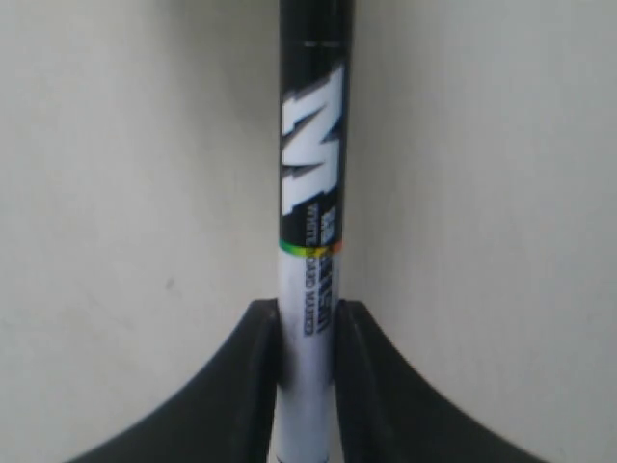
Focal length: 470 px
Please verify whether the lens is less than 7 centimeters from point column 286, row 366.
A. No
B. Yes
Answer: A
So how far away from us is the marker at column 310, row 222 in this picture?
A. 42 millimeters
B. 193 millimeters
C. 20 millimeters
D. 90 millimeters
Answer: D
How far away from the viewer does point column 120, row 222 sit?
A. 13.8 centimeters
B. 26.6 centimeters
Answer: A
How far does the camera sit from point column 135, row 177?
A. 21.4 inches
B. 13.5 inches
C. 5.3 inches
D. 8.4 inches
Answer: C
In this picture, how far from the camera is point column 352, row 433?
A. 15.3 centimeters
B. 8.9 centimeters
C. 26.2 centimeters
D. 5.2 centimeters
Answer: B
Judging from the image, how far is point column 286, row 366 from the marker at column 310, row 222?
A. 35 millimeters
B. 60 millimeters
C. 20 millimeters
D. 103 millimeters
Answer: A
